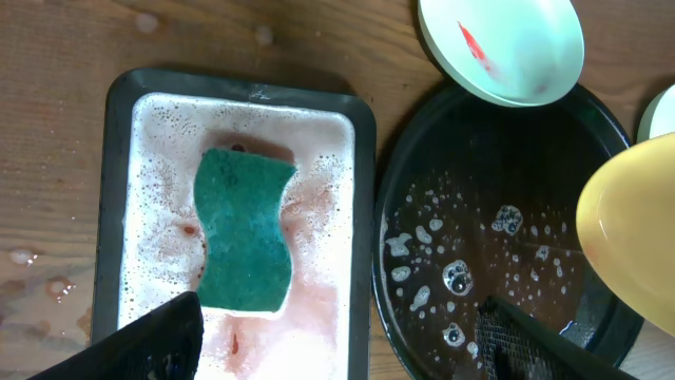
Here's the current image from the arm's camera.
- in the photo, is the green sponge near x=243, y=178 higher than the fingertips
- Yes.
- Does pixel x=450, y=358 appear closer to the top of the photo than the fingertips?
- No.
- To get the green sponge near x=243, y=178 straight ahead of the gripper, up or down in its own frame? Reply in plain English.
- It's down in the gripper's frame.
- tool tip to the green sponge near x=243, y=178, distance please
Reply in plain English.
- The green sponge is 0.174 meters away.
